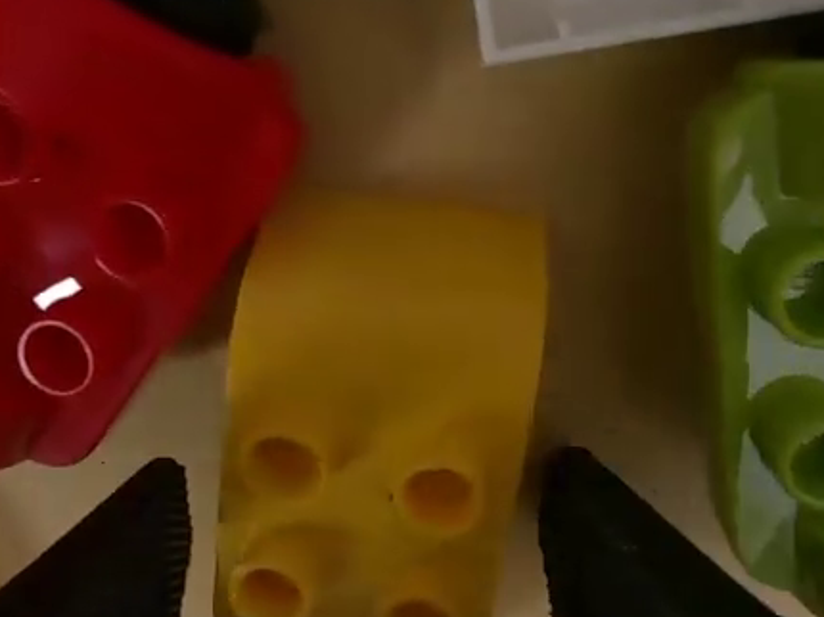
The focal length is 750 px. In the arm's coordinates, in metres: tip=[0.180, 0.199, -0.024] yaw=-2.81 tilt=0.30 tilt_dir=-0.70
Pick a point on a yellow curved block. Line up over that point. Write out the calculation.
Yellow curved block: at (386, 334)
Where the gripper would land: (367, 495)
Offset right in the image ≈ 0.004 m
Offset up in the image ≈ 0.027 m
Image right, in the arm's axes = (cos(yaw), sin(yaw)) = (cos(-2.81), sin(-2.81)) = (-0.946, -0.326)
Image up, in the arm's axes = (-sin(yaw), cos(yaw)) = (0.326, -0.946)
Move = offset right × image right + offset up × image up = 0.004 × (-0.946, -0.326) + 0.027 × (0.326, -0.946) = (0.005, -0.027) m
Goal = tip + move = (0.180, 0.199) + (0.005, -0.027) = (0.185, 0.172) m
Distance to move = √(0.005² + (-0.027)²) = 0.027 m
Already lined up (within 0.02 m)? 0.027 ≥ 0.02, so no
